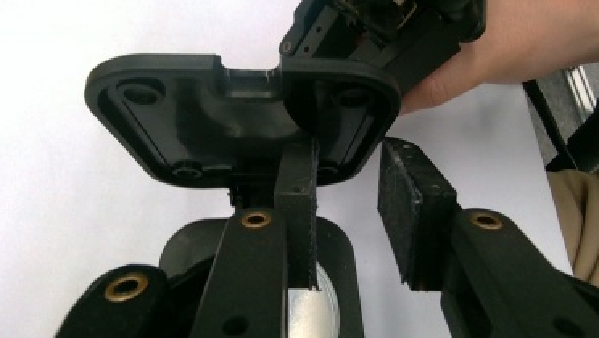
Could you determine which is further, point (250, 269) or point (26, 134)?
point (26, 134)

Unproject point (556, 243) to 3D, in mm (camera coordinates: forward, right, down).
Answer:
(232, 177, 52)

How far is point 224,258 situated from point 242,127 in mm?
37

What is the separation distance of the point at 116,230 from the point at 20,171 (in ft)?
0.247

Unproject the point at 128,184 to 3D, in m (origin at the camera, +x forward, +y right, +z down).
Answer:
(0.228, -0.109, 0.010)

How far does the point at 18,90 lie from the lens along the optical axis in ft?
0.814

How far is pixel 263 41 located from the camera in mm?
285

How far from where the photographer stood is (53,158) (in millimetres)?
231

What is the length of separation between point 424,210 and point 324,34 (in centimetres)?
10.6

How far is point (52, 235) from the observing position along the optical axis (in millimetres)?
211

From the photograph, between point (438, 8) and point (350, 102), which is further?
point (438, 8)

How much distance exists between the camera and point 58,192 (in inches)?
8.74

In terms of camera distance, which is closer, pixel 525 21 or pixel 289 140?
pixel 289 140

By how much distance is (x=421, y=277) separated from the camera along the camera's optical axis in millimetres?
83

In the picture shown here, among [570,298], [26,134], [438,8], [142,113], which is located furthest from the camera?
[26,134]

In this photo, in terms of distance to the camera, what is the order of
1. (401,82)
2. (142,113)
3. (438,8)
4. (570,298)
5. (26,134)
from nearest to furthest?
(570,298), (142,113), (438,8), (401,82), (26,134)

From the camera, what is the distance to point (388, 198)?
4.03 inches

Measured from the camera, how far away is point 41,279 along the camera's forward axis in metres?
0.201

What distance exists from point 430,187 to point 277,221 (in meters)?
0.036

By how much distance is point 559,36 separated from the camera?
0.154m

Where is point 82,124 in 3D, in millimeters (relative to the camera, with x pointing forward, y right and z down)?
(242, -147, -30)

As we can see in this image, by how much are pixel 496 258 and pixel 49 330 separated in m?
0.223

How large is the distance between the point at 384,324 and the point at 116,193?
18.2cm
